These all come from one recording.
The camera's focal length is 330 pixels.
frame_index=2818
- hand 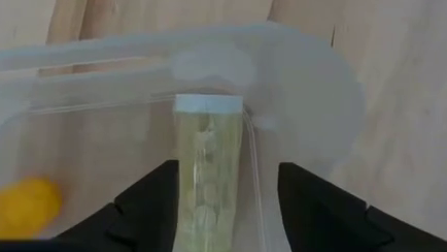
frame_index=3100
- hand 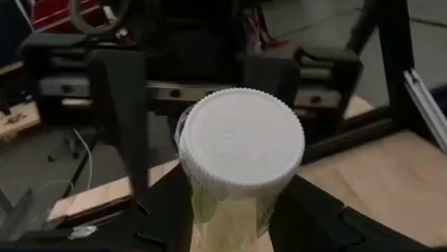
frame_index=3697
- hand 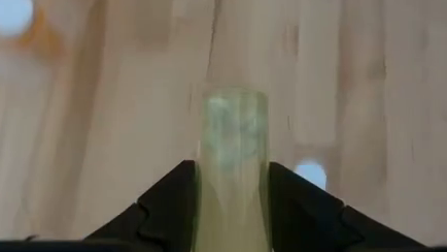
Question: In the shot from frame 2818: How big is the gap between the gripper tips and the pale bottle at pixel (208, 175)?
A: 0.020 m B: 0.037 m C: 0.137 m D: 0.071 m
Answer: A

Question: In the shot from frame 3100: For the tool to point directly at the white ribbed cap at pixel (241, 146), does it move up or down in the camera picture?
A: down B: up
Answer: B

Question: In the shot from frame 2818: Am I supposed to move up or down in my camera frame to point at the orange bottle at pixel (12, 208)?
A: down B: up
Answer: A

